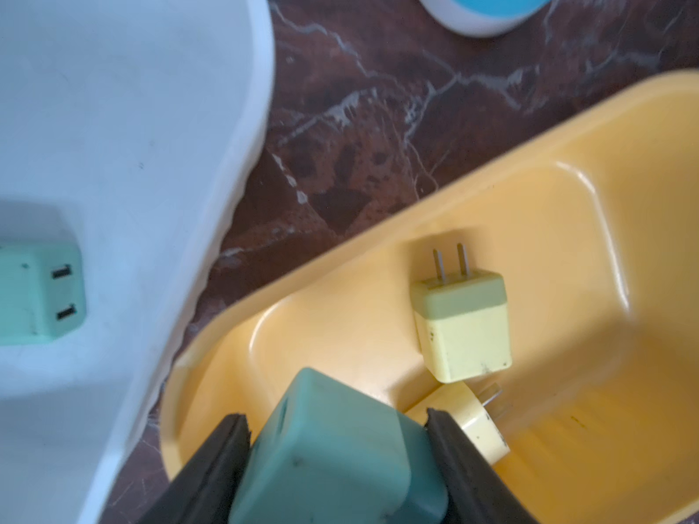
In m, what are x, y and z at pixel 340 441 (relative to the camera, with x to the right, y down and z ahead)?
(-0.002, 0.036, 0.064)

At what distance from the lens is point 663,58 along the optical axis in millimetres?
170

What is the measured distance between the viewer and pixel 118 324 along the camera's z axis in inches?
5.83

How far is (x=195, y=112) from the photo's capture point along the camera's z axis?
13.9cm

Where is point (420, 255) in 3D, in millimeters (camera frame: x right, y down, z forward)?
(38, -3, 162)

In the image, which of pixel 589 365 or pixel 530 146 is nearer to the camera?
pixel 530 146

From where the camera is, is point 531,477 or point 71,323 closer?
point 71,323

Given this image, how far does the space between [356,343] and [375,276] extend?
0.120 feet

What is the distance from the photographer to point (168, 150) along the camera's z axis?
0.140m

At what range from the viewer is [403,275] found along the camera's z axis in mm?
162

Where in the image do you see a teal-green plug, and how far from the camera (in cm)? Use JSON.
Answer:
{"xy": [326, 460], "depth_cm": 6.1}

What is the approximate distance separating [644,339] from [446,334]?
0.434 feet

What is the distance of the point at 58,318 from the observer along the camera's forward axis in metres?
0.127

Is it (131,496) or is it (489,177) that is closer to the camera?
(489,177)

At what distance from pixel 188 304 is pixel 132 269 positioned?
7.8 centimetres

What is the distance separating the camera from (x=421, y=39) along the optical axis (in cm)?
15.1

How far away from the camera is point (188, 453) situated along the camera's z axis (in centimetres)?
10.2

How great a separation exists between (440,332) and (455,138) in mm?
95
